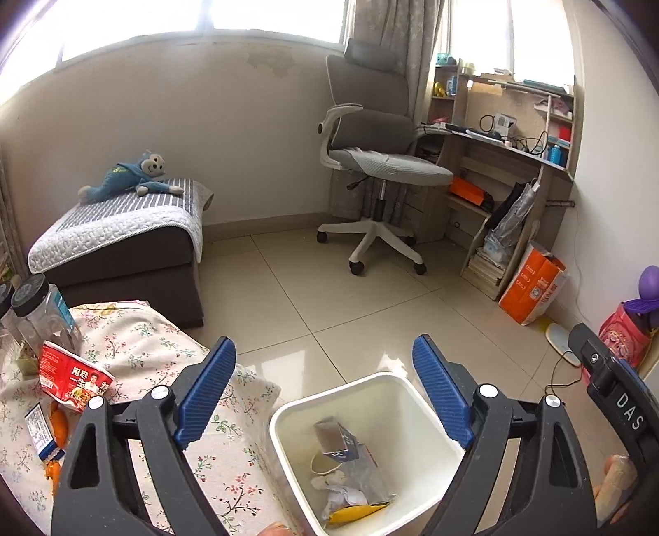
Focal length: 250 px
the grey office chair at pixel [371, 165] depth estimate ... 84.1 cm.
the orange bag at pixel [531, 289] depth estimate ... 81.7 cm.
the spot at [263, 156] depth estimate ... 113.0 cm.
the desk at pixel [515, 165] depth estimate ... 99.0 cm.
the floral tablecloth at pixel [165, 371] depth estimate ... 32.0 cm.
